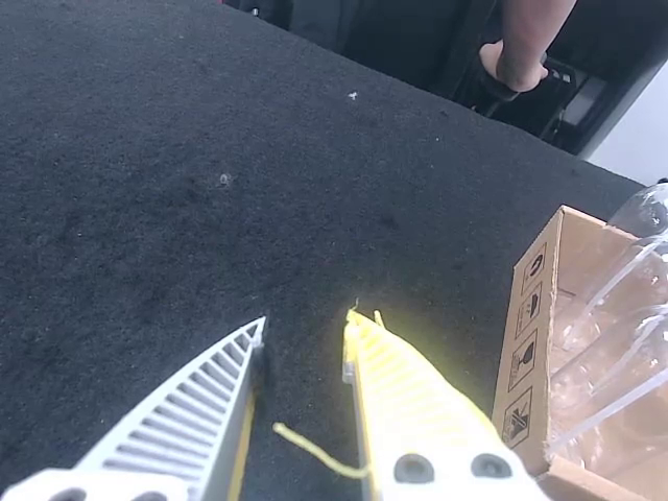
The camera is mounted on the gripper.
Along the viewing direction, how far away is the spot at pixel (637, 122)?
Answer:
Approximately 160.2 centimeters.
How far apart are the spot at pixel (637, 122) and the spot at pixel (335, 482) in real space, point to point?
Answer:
Approximately 183.1 centimeters.
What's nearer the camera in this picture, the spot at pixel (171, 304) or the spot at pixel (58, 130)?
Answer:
The spot at pixel (171, 304).
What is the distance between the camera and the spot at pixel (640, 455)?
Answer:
Approximately 22.7 centimeters.
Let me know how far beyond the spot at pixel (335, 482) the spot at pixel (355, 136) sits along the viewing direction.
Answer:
Approximately 17.5 centimeters.
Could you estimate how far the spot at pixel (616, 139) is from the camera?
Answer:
Approximately 166.7 centimeters.
